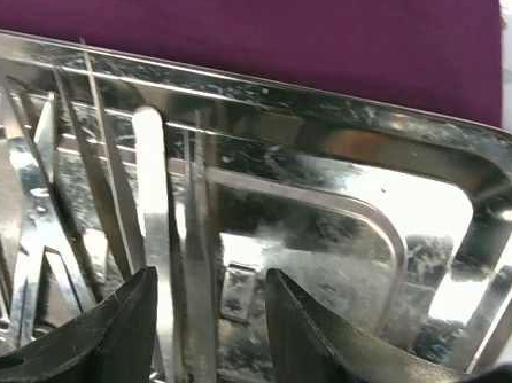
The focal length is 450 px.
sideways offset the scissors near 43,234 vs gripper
6.8 cm to the left
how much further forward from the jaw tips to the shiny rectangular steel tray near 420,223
1.6 cm
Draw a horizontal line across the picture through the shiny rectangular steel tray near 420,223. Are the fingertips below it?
yes
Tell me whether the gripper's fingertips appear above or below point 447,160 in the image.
below
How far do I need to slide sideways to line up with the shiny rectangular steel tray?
7.1 cm to the right
